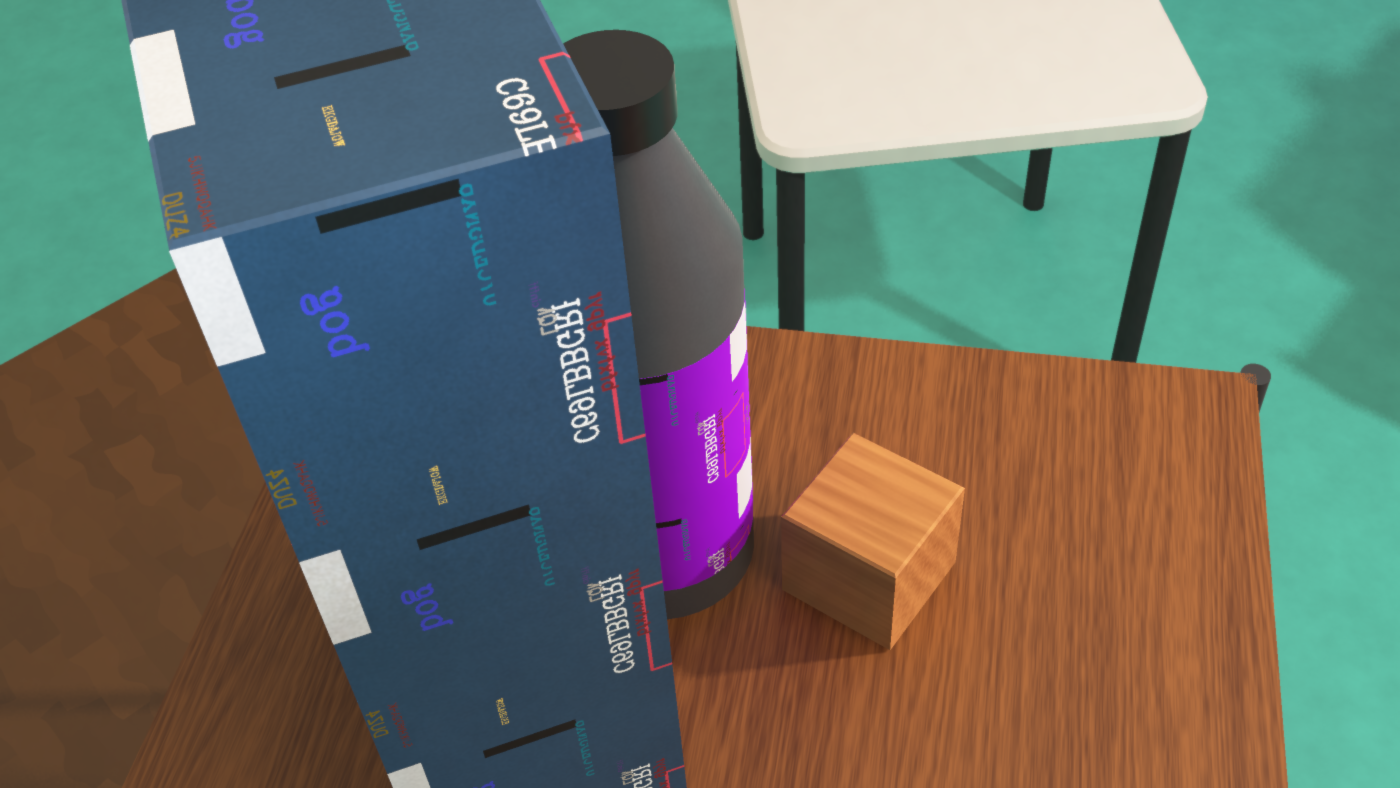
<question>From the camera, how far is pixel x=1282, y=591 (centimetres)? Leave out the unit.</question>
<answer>164.0</answer>
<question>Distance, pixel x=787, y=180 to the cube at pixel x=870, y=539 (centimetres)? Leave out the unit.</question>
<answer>108.1</answer>
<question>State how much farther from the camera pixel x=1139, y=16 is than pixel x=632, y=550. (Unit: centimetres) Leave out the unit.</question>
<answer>130.9</answer>
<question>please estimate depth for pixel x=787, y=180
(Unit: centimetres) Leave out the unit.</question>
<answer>148.1</answer>
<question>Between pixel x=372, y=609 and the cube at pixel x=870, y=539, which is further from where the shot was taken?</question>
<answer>cube at pixel x=870, y=539</answer>
